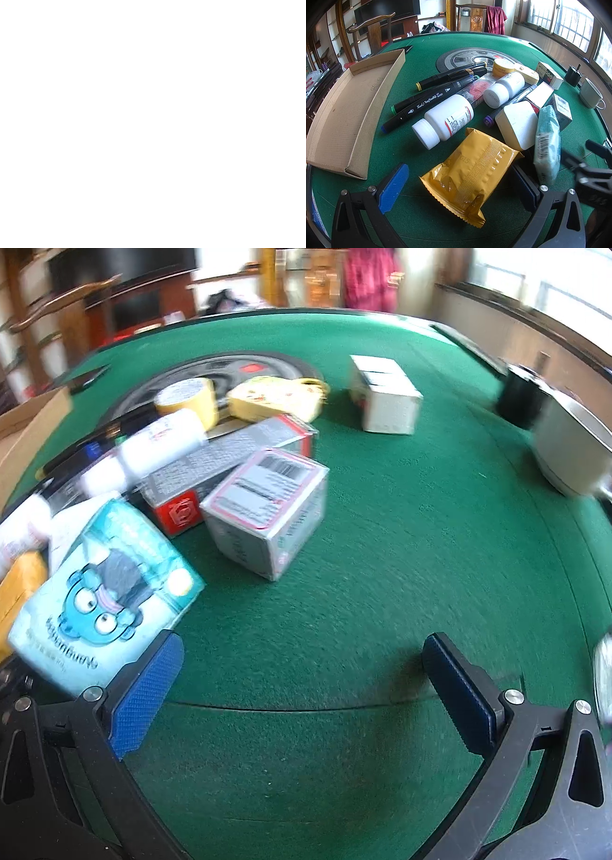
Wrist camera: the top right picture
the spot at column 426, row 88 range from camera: 7.1 in.
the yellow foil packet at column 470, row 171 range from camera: 3.3 in.
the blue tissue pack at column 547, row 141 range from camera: 3.3 in.
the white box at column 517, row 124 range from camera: 4.1 in.
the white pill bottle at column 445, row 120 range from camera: 4.1 in.
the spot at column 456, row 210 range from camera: 3.0 in.
